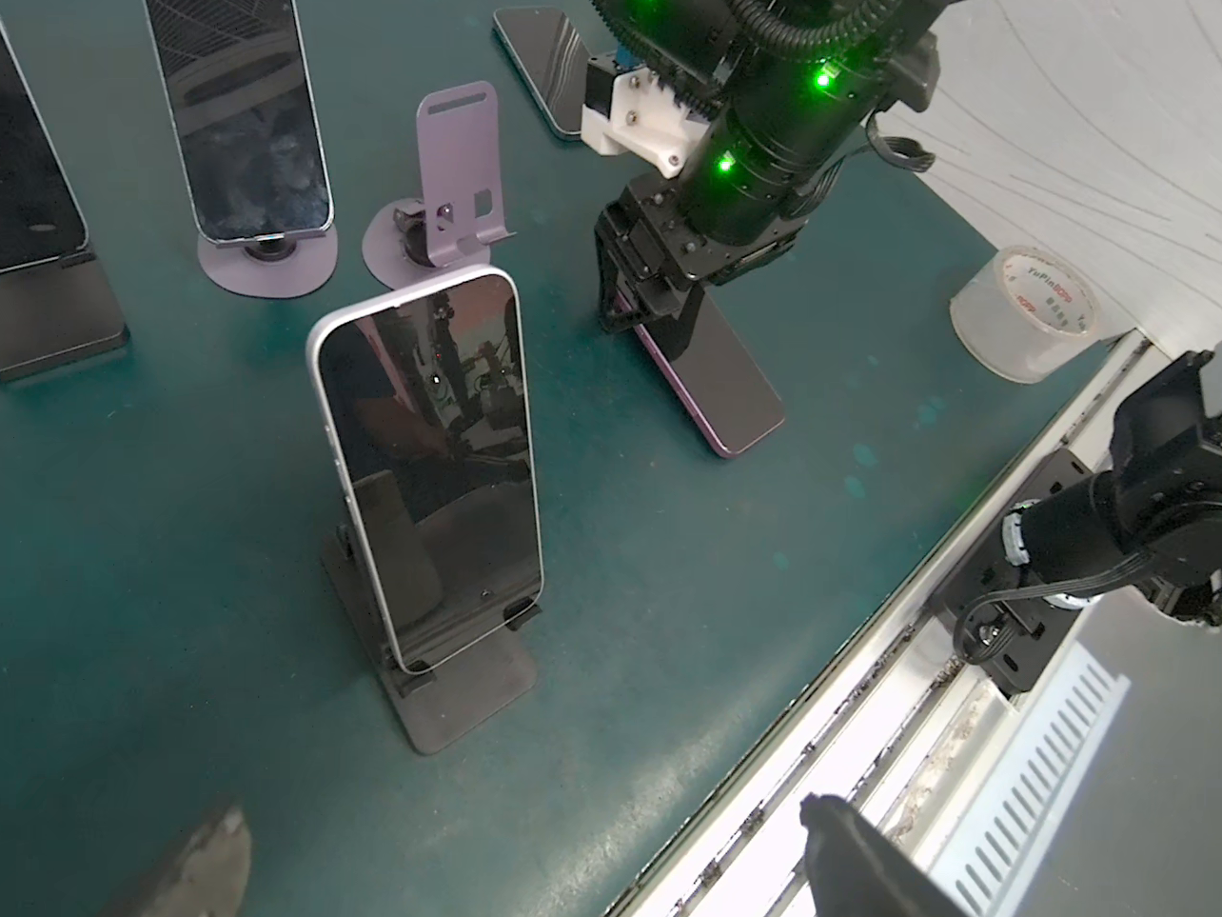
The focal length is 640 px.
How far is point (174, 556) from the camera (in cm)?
31.4
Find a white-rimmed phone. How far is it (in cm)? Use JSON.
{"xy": [416, 364], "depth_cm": 20.3}
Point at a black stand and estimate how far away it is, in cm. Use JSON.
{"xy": [499, 657], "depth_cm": 32.3}
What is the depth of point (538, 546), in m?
0.274
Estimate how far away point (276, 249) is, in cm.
39.9
